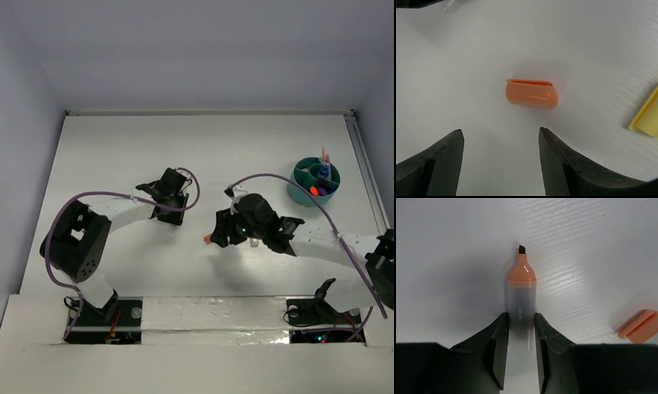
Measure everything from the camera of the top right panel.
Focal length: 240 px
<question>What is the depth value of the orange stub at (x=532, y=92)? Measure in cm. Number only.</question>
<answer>18.6</answer>
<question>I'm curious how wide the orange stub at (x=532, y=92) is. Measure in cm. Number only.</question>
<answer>2.2</answer>
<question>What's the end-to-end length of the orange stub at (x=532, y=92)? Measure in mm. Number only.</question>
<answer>43</answer>
